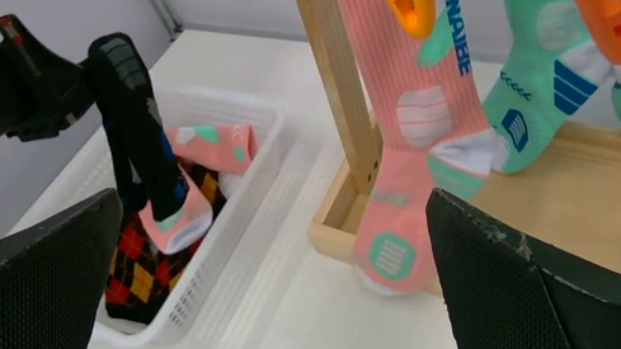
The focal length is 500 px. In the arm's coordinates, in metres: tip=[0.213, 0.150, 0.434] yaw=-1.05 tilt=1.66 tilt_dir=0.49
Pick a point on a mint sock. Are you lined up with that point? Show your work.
Mint sock: pixel (554, 69)
Going straight down, the gripper lands: below the picture
Error right in the picture ≈ 0.213 m
Error up in the picture ≈ 0.299 m
Picture right, in the arm's axes = (cos(yaw), sin(yaw)) = (cos(-1.05), sin(-1.05)) = (0.498, -0.867)
Picture up, in the arm's axes = (-sin(yaw), cos(yaw)) = (0.867, 0.498)
Move = error right × picture right + error up × picture up = 0.213 × (0.498, -0.867) + 0.299 × (0.867, 0.498) = (0.365, -0.036) m
New position = tip + move = (0.213, 0.150) + (0.365, -0.036) = (0.578, 0.114) m
Distance to move = √(0.365² + (-0.036)²) = 0.367 m
Lined up (within 0.02 m)? 0.367 ≥ 0.02, so no
